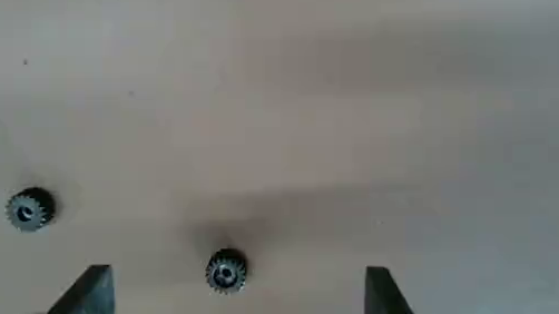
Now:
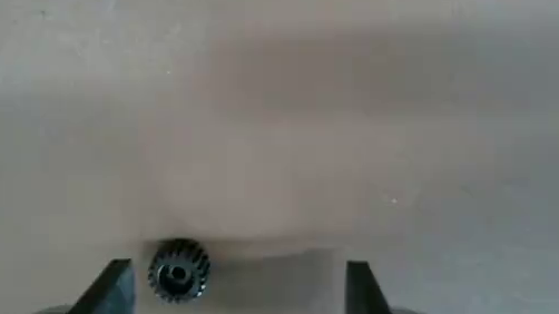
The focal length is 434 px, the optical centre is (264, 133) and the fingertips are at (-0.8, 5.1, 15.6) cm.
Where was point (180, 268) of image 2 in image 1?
[227, 269]
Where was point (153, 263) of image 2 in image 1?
[208, 265]
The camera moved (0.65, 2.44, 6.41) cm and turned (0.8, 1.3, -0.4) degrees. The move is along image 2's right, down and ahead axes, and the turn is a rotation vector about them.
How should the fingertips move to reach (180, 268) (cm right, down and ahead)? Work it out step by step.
In image 1: (227, 269)
Lens distortion: small
Corrected for the turn = (227, 269) rotated by (-0.8, -1.3, 0.4) degrees = (216, 276)
Disparity in x = 216 - 180 = 36 px
Pixels from centre = 216 - 264 = -48 px
Depth = (focal length × move right - pixels from centre × move ahead) / disparity = (434 × 0.65 - (-48) × 6.41) / 36 = (282.1 - (-307.68)) / 36 = 589.78 / 36 = 16.4 cm
Right of the camera = (x - centre x) × depth / focal length = (180 - 264) × 16.4 / 434 = -3.2 cm
Down from the camera = (y - centre y) × depth / focal length = (268 - 133) × 16.4 / 434 = 5.1 cm
From the fingertips = (right, down, depth) - fingertips = (-3.2, 5.1, 16.4) - (-0.8, 5.1, 15.6) = (-2.4, 0.0, 0.8) cm
If I closed now, would that point be between the fingertips? maybe
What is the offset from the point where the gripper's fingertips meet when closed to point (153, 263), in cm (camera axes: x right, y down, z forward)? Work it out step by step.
In image 1: (208, 265)
Lens distortion: small
Corrected for the turn = (208, 265) rotated by (-0.8, -1.3, 0.4) degrees = (197, 272)
Disparity in x = 197 - 153 = 44 px
Pixels from centre = 197 - 264 = -67 px
Depth = (focal length × move right - pixels from centre × move ahead) / disparity = (434 × 0.65 - (-67) × 6.41) / 44 = (282.1 - (-429.47)) / 44 = 711.57 / 44 = 16.2 cm
Right of the camera = (x - centre x) × depth / focal length = (153 - 264) × 16.2 / 434 = -4.1 cm
Down from the camera = (y - centre y) × depth / focal length = (263 - 133) × 16.2 / 434 = 4.9 cm
From the fingertips = (right, down, depth) - fingertips = (-4.1, 4.9, 16.2) - (-0.8, 5.1, 15.6) = (-3.3, -0.2, 0.6) cm
If I closed now, would that point be between the fingertips? maybe
